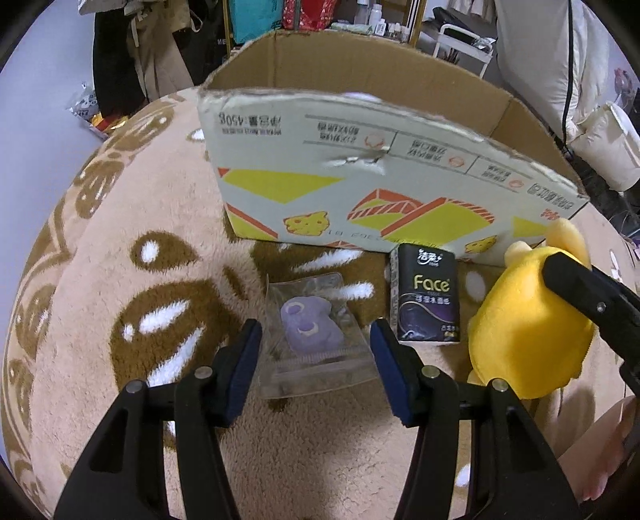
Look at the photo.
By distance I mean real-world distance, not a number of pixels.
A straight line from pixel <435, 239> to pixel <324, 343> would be 9.8cm long.
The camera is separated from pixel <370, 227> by 14.6cm.
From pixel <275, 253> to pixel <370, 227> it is 6.8cm.
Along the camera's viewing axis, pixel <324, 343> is 13.4cm out.
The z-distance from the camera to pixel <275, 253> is 17.2cm.
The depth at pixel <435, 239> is 15.2cm.
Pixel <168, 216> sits 17.5cm from the camera.
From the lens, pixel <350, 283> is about 16.7cm away.
